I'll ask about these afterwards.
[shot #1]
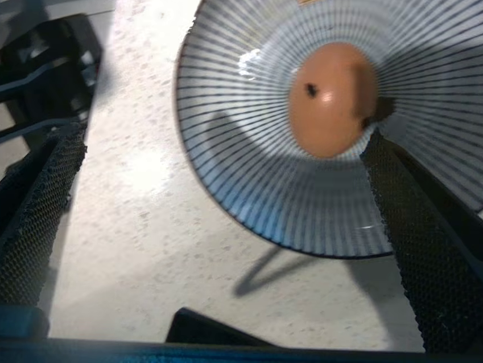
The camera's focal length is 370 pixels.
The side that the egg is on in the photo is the right.
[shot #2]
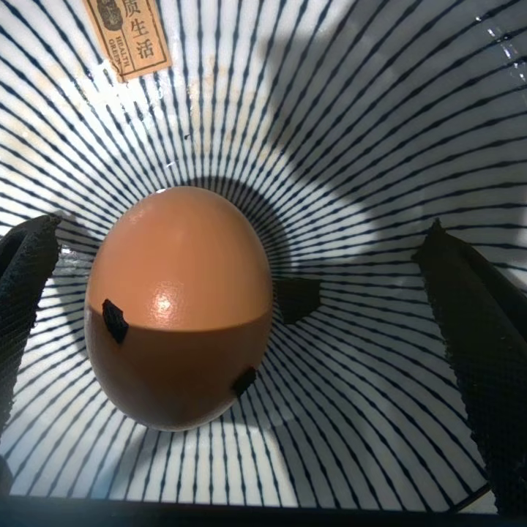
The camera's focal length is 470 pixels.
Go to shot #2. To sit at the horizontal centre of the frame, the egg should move right.
